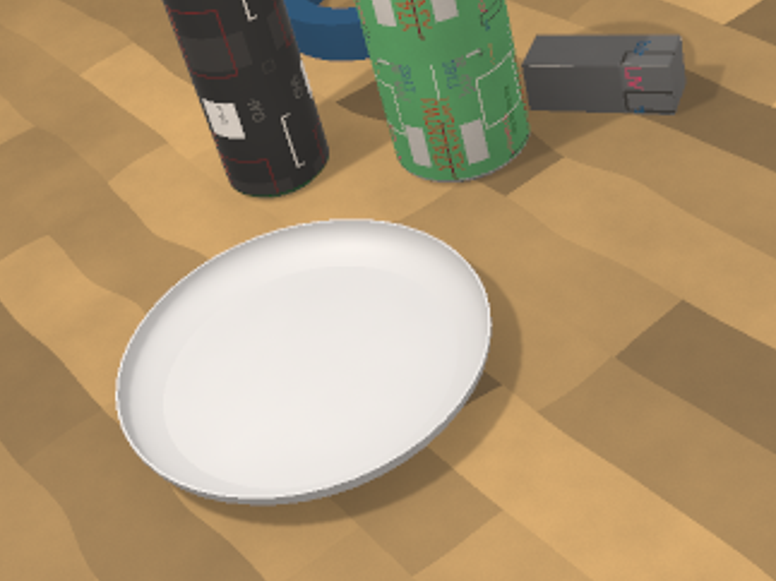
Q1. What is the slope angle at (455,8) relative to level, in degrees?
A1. 90

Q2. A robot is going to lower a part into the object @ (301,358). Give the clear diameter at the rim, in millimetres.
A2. 156

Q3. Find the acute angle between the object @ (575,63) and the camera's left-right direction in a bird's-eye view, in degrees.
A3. 21

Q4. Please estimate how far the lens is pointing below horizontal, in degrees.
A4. 41

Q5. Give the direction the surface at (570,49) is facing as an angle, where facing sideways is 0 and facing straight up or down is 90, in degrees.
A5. 90

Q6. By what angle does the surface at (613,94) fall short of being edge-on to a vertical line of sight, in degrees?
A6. 0

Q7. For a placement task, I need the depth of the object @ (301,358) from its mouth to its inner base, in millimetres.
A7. 14

